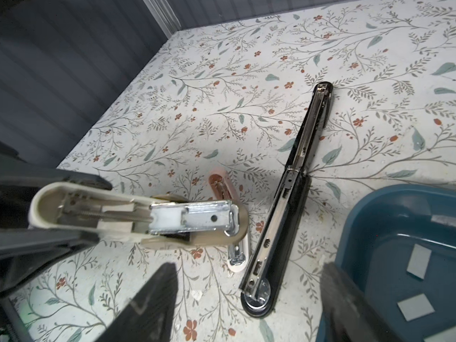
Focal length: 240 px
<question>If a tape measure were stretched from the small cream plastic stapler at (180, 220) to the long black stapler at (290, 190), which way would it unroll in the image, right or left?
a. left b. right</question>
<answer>b.</answer>
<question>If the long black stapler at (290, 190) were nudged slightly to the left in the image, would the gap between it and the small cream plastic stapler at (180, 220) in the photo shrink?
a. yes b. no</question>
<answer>a.</answer>
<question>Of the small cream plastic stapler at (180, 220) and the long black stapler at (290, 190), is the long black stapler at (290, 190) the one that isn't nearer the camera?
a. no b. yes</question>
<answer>b.</answer>
